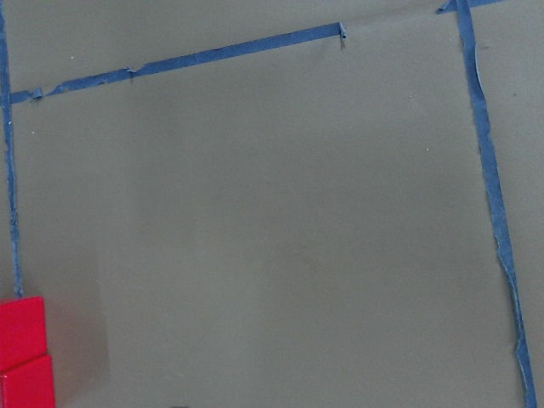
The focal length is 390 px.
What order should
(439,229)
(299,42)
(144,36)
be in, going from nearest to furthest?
(439,229)
(299,42)
(144,36)

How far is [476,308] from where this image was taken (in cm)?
28.2

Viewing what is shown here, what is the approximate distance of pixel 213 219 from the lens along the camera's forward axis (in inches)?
12.63

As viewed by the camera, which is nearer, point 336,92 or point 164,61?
point 336,92

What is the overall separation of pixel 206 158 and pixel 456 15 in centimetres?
22.2

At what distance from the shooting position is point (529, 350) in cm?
27.4

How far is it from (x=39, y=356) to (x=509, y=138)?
16.10 inches

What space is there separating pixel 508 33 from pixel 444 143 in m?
0.093

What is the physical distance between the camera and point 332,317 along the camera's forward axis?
0.300 m

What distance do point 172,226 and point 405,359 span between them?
209mm

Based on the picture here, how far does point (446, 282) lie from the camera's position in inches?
11.29

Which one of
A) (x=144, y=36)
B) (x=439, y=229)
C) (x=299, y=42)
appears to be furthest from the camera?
(x=144, y=36)

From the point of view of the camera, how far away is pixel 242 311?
0.312 metres

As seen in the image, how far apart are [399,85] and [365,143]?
0.051 meters

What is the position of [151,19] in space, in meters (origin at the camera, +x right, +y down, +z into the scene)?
(-0.106, -0.159, 0.341)

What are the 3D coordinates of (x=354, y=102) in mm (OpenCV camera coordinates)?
(63, -78, 306)

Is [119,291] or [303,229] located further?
[119,291]

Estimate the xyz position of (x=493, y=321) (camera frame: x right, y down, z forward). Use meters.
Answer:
(0.157, 0.085, 0.280)

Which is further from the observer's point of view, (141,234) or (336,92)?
(141,234)

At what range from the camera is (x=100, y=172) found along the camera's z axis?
1.119 feet

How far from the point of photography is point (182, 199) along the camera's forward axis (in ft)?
1.071

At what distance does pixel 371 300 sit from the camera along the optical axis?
11.63 inches

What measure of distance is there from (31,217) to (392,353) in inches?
12.78
